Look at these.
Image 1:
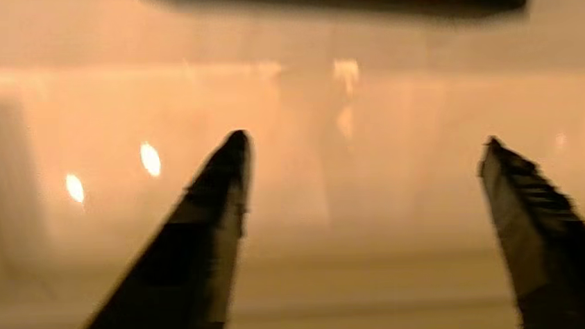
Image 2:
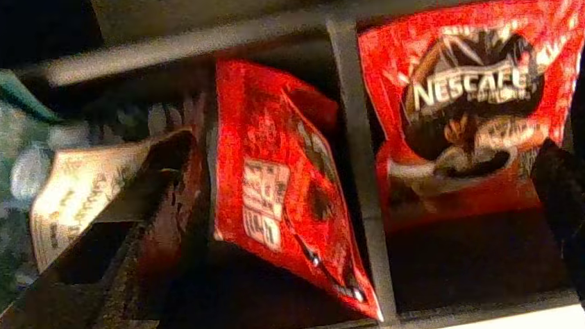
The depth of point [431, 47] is 5 inches.
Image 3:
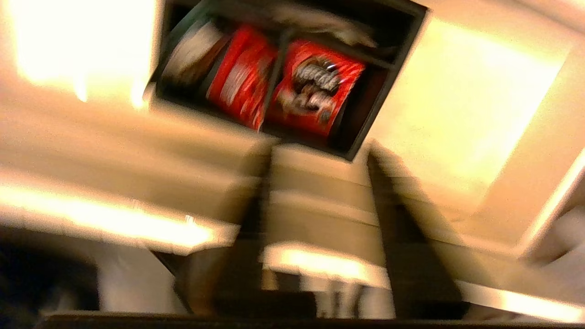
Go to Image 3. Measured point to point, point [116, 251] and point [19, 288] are 5 inches apart.
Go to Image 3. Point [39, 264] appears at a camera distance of 14 inches.
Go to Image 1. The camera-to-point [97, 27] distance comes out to 9 inches.
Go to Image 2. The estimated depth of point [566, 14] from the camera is 5 inches.
